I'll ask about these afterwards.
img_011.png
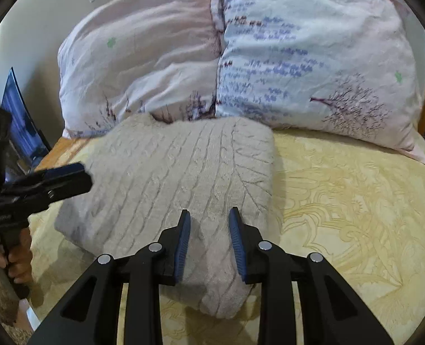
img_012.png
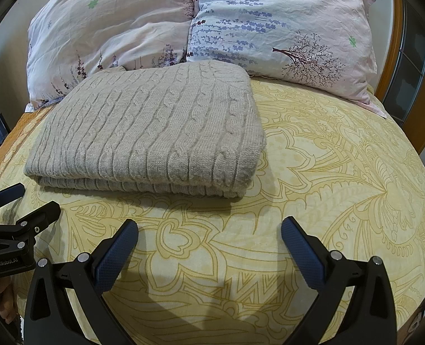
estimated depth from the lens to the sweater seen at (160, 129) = 10.4 cm
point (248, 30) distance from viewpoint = 20.0 cm
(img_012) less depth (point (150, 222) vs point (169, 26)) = point (150, 222)
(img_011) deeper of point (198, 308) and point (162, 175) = point (162, 175)
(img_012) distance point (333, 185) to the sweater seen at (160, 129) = 15.1 cm
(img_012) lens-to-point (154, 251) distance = 9.7 cm
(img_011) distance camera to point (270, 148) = 15.8 cm
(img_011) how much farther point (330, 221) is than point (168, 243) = 5.5 cm
